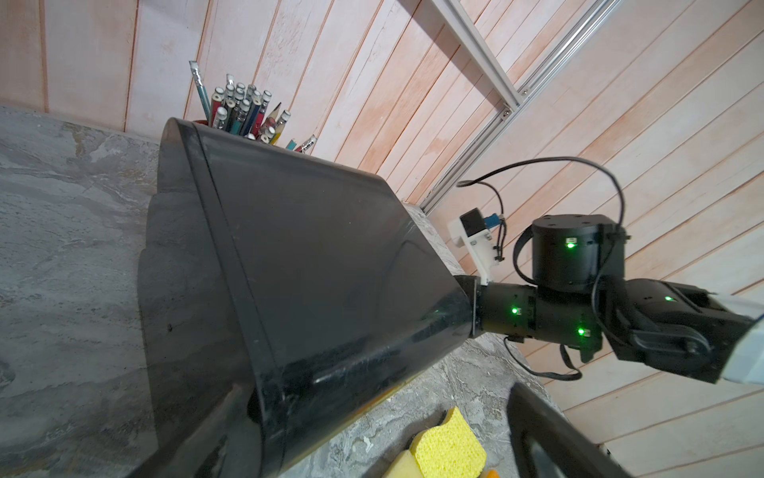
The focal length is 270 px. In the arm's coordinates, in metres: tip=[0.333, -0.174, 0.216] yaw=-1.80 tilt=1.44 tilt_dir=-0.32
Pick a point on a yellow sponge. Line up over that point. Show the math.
Yellow sponge: at (449, 453)
Where the gripper would land: (329, 433)
Error right in the image: about 0.227 m
Error up in the image: about 0.071 m, after correcting for the viewing angle (in raw pixels, the point is below the landing spot)
Image right, in the arm's axes = (cos(yaw), sin(yaw)) = (cos(-1.80), sin(-1.80)) = (-0.227, -0.974)
Image up, in the arm's axes = (-sin(yaw), cos(yaw)) = (0.974, -0.227)
Move = error right * image right + error up * image up = 0.227 * (-0.227, -0.974) + 0.071 * (0.974, -0.227) = (0.018, -0.237) m
New position = tip + move = (0.333, -0.174) + (0.018, -0.237) = (0.351, -0.411) m
Length of the move = sqrt(0.018^2 + (-0.237)^2) = 0.238 m
Lined up already (within 0.02 m)? 0.238 >= 0.02, so no
